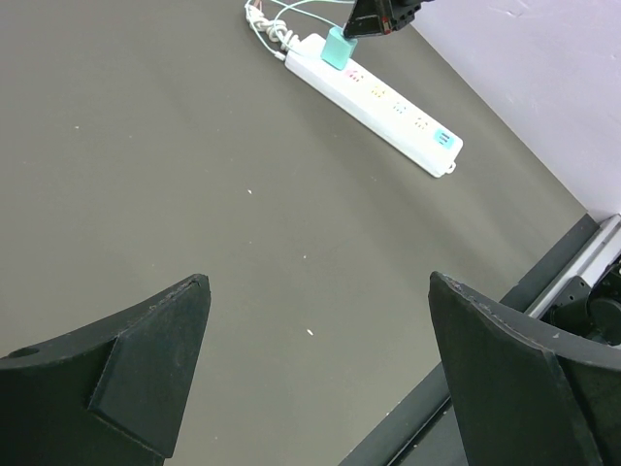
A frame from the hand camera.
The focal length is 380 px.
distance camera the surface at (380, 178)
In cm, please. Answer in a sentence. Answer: In camera coordinates, the surface at (380, 178) has a depth of 55.1 centimeters.
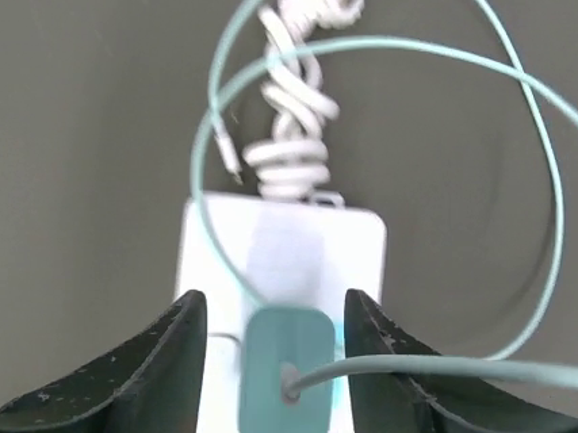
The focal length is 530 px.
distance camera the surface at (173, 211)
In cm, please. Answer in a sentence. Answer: In camera coordinates, the surface at (173, 211) has a depth of 23.3 centimeters.
